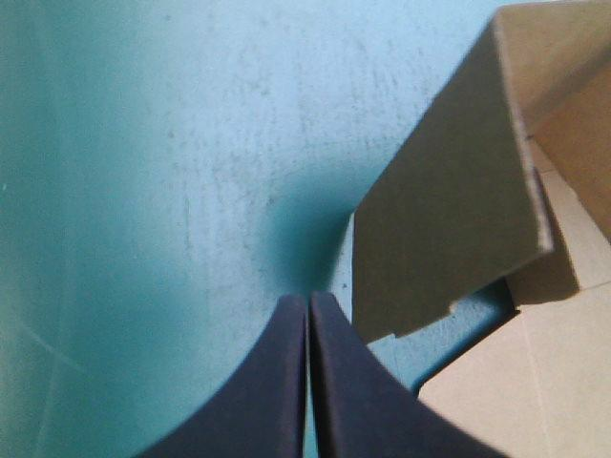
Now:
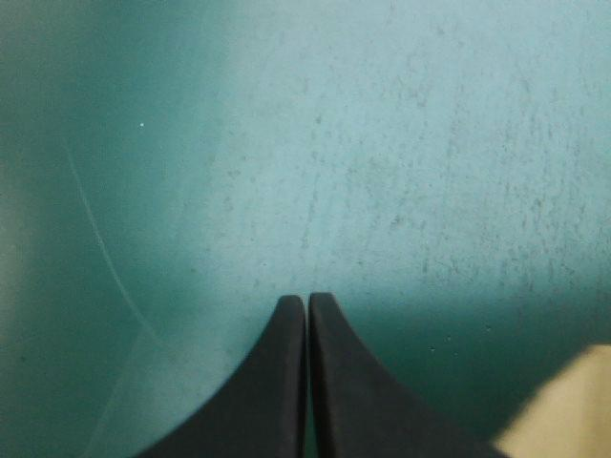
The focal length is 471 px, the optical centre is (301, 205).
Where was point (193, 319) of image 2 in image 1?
[101, 341]
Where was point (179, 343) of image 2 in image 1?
[94, 365]
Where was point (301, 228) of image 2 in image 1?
[181, 233]
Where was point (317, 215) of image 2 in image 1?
[193, 217]
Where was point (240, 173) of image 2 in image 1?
[109, 202]
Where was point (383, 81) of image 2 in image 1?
[223, 82]
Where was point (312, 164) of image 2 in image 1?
[176, 175]
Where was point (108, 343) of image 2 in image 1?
[29, 384]
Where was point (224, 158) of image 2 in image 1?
[90, 194]
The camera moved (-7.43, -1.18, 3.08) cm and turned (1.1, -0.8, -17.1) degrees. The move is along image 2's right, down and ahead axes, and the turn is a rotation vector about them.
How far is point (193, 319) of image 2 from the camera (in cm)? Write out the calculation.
Same point in image 1: (101, 341)
Lens distortion: small
Corrected for the turn = (101, 341) rotated by (-1.1, 0.8, 17.1) degrees = (75, 286)
Parallax in x = 75 - 193 = -118 px
Pixels from centre = 75 - 301 = -226 px
Depth = (focal length * move right - pixels from centre * move ahead) / parallax = (471 * (-7.43) - (-226) * 3.08) / (-118) = (-3499.53 - (-696.08)) / (-118) = -2803.45 / (-118) = 23.8 cm
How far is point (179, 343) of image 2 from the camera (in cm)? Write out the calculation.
Same point in image 1: (94, 365)
Lens distortion: small
Corrected for the turn = (94, 365) rotated by (-1.1, 0.8, 17.1) degrees = (62, 307)
Parallax in x = 62 - 179 = -117 px
Pixels from centre = 62 - 301 = -239 px
Depth = (focal length * move right - pixels from centre * move ahead) / parallax = (471 * (-7.43) - (-239) * 3.08) / (-117) = (-3499.53 - (-736.12)) / (-117) = -2763.41 / (-117) = 23.6 cm
